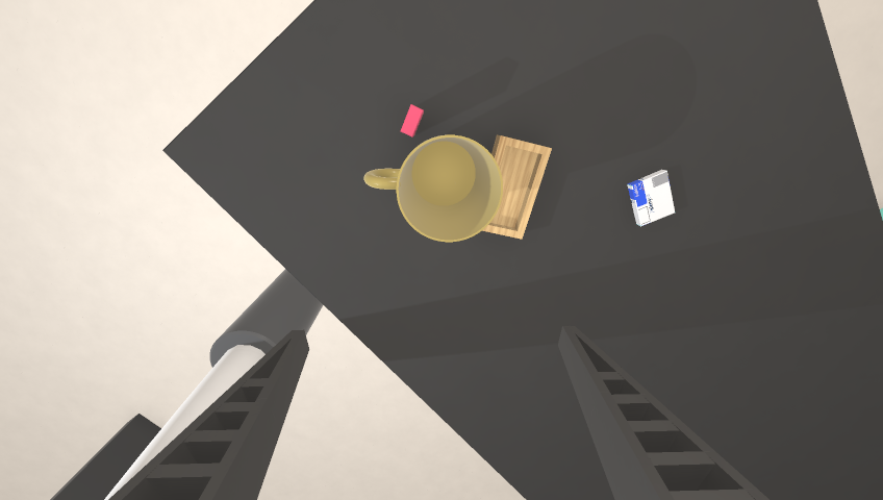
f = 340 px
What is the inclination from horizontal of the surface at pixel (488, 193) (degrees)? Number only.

86

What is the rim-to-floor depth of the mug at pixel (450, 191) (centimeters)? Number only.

9.7

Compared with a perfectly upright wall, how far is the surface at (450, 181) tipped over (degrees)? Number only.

90

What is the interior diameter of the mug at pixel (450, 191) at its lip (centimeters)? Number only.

8.2

